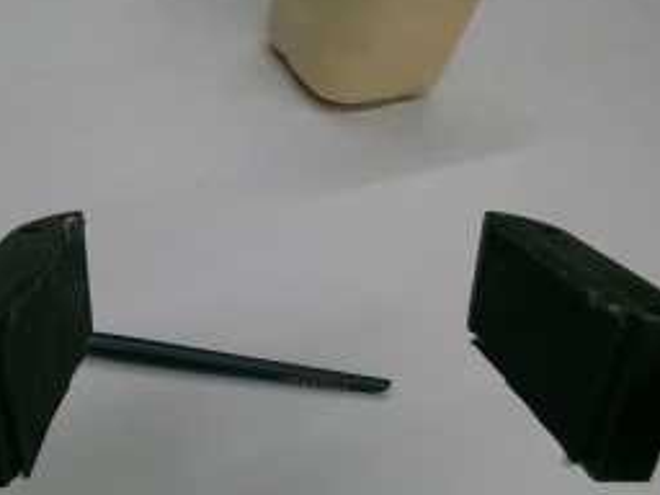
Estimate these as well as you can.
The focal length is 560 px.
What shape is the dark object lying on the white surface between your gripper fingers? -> It is long, thin and straight, like a stick.
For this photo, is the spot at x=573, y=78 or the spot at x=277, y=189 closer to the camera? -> Looks like the spot at x=277, y=189.
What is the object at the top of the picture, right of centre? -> It is a tan or beige object with a rounded lower edge, only partly in view, so I can't tell exactly what it is.
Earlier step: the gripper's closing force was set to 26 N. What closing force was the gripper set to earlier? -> The gripper's closing force was set to 26 N.
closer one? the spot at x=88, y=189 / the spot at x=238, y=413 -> Should be the spot at x=238, y=413.
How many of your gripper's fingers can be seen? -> Two fingers
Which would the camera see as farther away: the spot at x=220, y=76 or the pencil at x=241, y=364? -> That would be the spot at x=220, y=76.
